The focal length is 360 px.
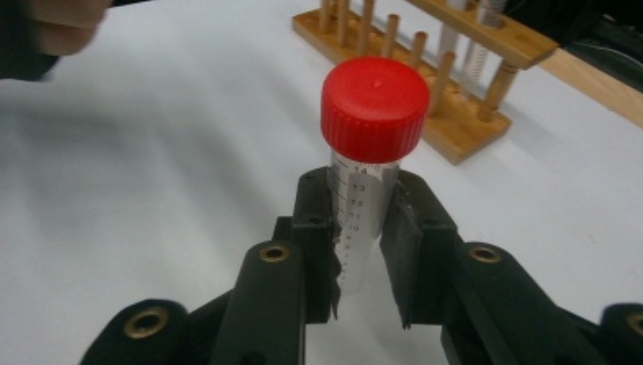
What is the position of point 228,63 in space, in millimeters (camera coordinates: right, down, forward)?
(-93, -119, 352)

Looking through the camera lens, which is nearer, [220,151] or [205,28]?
[220,151]

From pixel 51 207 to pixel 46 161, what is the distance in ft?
0.150

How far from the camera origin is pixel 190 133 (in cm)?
28.9

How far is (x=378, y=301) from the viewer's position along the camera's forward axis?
0.212 metres

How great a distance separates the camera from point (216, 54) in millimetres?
361

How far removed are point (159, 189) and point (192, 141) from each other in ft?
0.163

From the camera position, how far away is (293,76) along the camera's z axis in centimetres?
34.4

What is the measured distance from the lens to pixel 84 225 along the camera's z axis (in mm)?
231

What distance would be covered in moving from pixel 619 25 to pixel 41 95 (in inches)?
90.83

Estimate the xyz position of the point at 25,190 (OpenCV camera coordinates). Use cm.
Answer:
(-20.4, 0.6, 24.5)

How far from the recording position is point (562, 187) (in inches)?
10.78

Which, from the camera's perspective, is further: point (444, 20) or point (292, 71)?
point (292, 71)

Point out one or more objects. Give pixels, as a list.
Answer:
- red-capped tube (362, 187)

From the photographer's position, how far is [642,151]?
303mm

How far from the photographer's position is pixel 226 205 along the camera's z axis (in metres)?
0.248

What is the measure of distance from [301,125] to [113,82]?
0.180 meters

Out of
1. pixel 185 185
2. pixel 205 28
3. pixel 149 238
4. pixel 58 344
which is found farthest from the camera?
pixel 205 28
